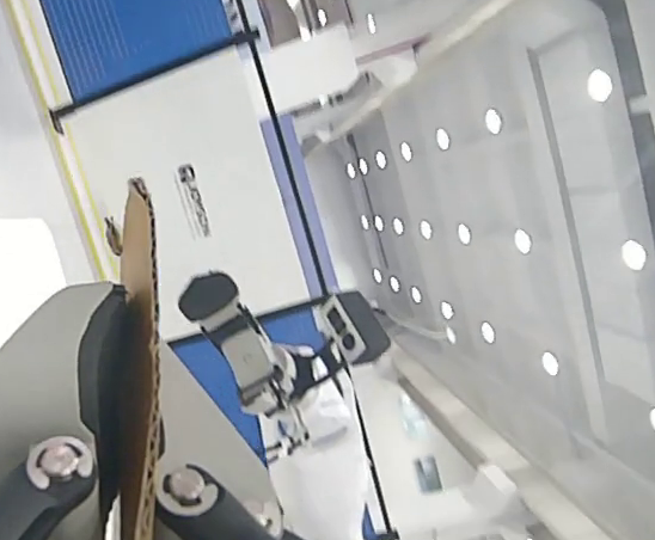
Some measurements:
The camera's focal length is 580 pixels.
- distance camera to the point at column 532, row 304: 6.5 m
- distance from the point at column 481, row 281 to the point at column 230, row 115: 4.8 m
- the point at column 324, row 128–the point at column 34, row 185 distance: 5.2 m
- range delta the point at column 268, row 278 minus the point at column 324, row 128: -4.0 m
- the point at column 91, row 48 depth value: 3.0 m
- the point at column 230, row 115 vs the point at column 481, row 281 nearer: the point at column 230, row 115
